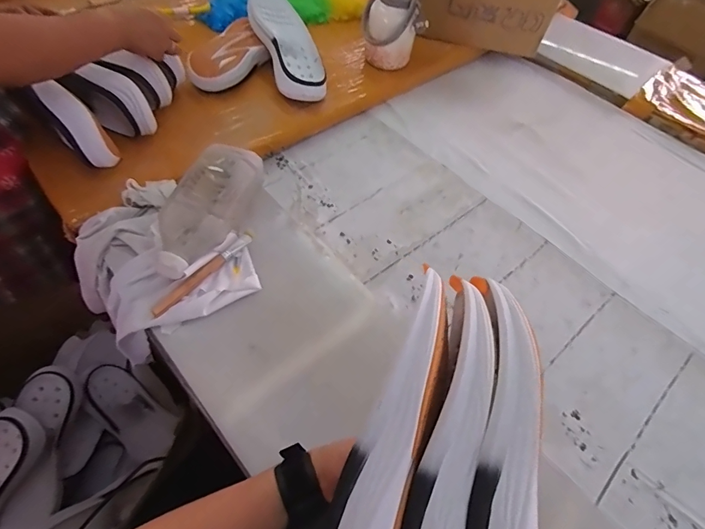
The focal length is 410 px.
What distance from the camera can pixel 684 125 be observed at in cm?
90.8

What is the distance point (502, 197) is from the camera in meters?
0.750

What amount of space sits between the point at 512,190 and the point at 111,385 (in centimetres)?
86.9

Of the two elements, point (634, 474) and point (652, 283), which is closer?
point (634, 474)

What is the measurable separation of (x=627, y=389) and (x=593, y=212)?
0.334 m

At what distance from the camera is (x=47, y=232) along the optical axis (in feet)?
2.308

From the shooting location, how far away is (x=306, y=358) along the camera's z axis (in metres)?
0.498

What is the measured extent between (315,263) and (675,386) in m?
0.529

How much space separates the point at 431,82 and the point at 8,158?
2.630 feet

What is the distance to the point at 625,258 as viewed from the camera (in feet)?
2.249

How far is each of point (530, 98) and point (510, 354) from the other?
837 millimetres

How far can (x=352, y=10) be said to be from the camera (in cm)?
99.4

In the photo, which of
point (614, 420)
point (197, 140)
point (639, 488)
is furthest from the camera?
point (197, 140)

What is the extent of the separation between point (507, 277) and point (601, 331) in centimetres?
15.2

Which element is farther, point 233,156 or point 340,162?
point 340,162

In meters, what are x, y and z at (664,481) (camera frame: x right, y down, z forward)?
(0.375, 0.261, 0.489)

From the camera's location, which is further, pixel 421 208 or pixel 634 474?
pixel 421 208

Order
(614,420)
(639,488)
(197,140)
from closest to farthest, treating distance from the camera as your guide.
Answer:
1. (639,488)
2. (614,420)
3. (197,140)

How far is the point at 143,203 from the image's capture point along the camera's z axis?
0.600m

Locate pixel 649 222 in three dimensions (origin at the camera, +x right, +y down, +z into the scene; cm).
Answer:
(55.0, -7.7, 75.4)

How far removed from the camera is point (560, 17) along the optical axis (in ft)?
3.499

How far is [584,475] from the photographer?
48.7 cm

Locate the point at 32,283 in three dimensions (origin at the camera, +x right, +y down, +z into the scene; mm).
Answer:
(-557, 33, 707)
